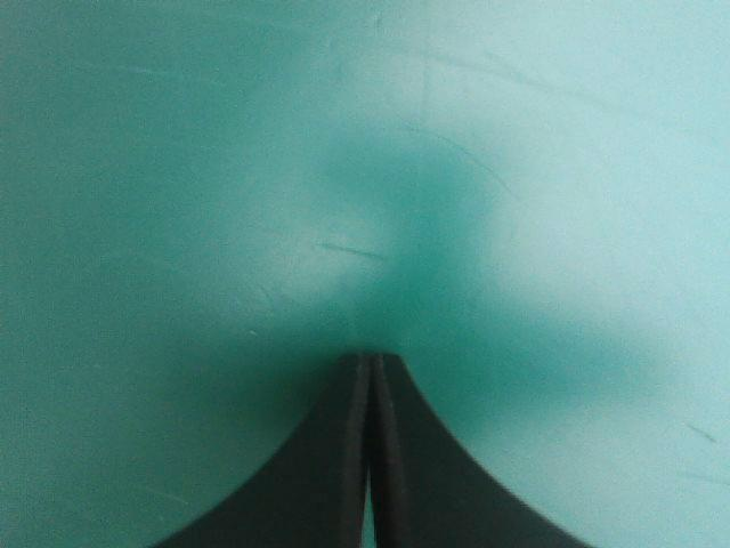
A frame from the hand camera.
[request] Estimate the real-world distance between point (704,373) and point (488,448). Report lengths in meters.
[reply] I get 0.044 meters.
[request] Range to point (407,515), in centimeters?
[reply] That's 6.5 centimeters.
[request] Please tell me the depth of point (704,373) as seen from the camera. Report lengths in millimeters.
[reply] Close to 109 millimeters.
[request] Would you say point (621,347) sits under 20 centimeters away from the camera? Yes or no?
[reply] Yes.
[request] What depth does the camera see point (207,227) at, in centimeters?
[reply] 11.3 centimeters.
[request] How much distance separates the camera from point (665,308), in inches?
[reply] It's 4.2 inches away.
